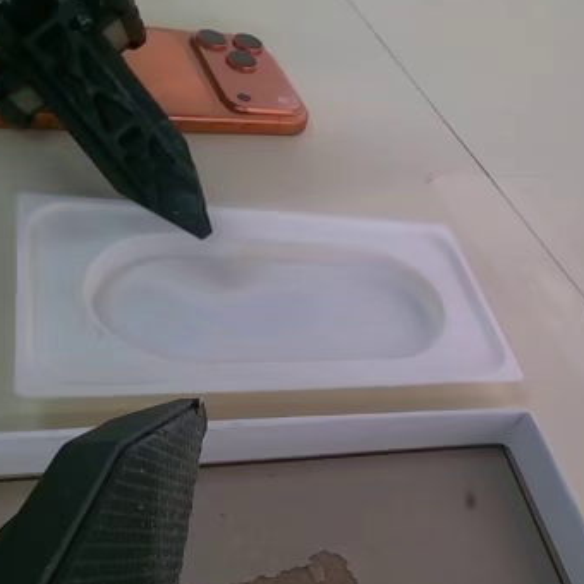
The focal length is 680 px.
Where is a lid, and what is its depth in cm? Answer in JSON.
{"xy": [291, 299], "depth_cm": 26.6}
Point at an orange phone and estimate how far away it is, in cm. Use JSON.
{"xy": [219, 83], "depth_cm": 31.8}
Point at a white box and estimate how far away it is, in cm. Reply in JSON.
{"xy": [244, 440], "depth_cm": 21.0}
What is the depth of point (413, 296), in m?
0.293
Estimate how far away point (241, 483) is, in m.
0.209
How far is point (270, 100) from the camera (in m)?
0.332
